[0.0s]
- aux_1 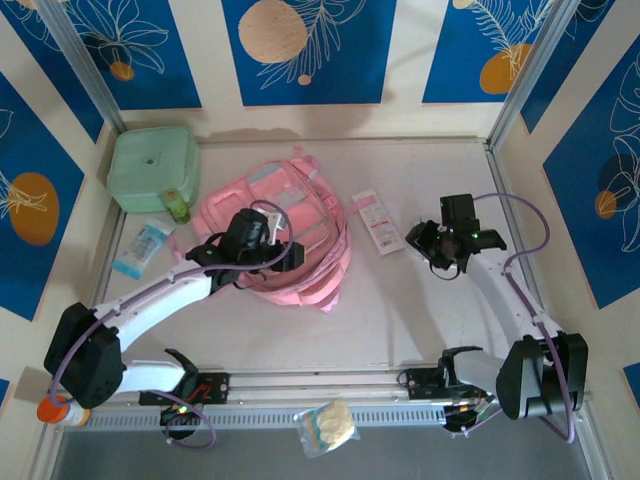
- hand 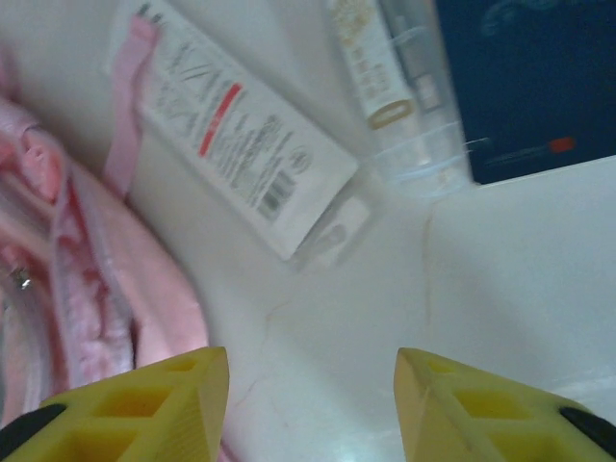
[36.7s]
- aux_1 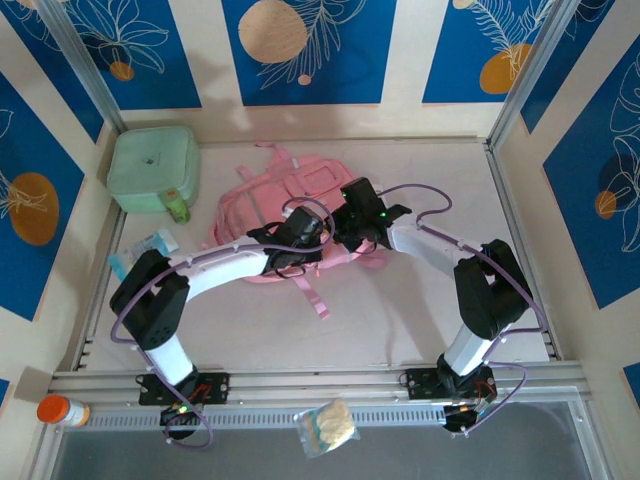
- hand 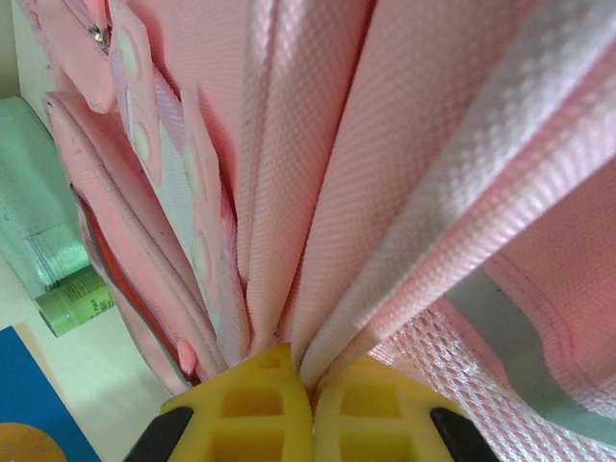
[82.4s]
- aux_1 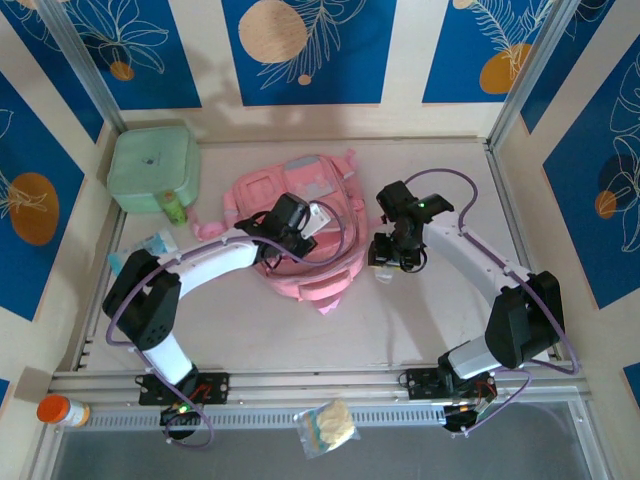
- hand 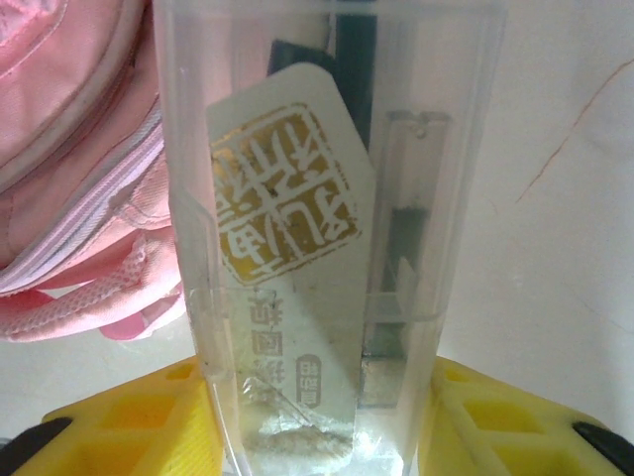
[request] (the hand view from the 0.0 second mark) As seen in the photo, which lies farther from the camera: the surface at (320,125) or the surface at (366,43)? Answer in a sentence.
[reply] The surface at (320,125), it's more distant.
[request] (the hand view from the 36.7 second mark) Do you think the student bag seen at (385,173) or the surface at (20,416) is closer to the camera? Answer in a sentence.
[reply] The student bag seen at (385,173) is in front.
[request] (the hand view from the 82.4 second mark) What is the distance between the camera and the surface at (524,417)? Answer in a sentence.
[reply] It's roughly 7.0 centimeters from the lens.
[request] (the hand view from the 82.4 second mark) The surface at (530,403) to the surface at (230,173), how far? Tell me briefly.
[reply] Estimated: 6.8 centimeters.
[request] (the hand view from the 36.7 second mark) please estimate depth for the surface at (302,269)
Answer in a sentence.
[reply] It's 7.9 centimeters away.
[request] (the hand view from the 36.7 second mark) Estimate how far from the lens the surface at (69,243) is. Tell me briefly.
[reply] Approximately 42.9 centimeters.
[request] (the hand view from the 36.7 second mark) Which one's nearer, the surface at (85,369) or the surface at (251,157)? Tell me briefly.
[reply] Looks like the surface at (251,157).
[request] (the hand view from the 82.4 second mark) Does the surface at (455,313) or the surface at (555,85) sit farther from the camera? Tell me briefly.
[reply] Looks like the surface at (455,313).
